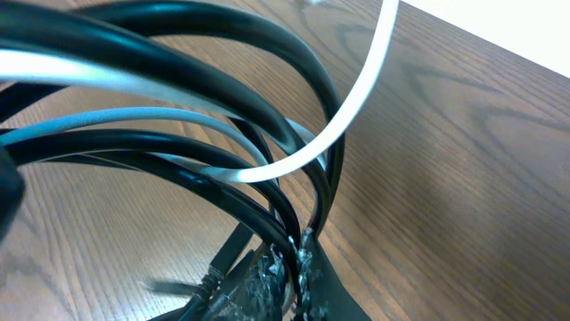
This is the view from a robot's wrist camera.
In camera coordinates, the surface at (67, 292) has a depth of 27.1 centimetres.
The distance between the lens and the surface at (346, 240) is 26.3 centimetres.
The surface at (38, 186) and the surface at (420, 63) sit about 47.5 centimetres from each other.
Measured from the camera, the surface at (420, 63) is 34.9 centimetres away.
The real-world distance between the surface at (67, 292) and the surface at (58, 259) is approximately 3.7 centimetres.
